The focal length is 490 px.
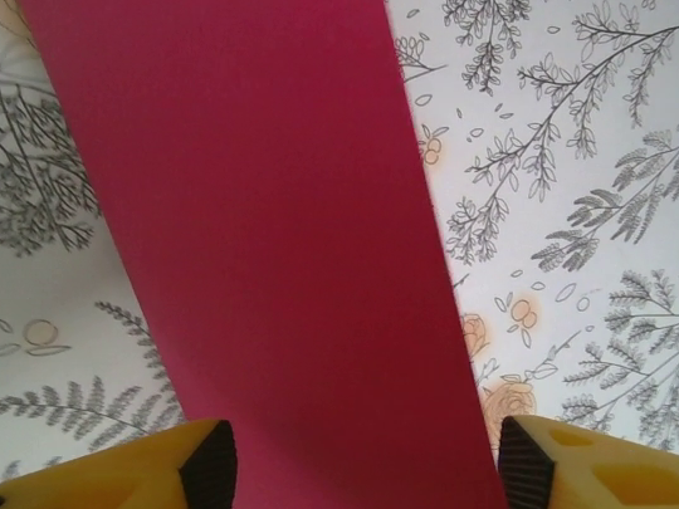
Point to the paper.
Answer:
(265, 209)

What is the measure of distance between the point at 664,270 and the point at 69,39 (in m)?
0.236

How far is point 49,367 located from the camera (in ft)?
0.444

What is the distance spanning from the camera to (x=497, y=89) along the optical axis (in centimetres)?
17.2

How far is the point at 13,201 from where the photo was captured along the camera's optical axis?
12.8cm

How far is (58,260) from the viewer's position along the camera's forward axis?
0.437 feet

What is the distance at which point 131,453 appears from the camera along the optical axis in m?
0.076

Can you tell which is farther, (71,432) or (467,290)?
(467,290)

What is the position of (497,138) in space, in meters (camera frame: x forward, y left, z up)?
(0.175, -0.057, 0.042)

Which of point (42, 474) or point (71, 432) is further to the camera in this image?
point (71, 432)

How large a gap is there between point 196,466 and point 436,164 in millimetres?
125

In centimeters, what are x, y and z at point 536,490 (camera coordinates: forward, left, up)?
(7.5, -3.1, -3.7)

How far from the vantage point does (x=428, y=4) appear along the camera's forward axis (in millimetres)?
159

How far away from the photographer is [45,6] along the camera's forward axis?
0.368ft

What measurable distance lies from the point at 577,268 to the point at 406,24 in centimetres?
11.6

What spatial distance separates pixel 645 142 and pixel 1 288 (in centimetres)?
23.4

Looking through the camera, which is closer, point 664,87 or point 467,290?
point 467,290

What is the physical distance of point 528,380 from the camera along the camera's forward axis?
0.193 meters
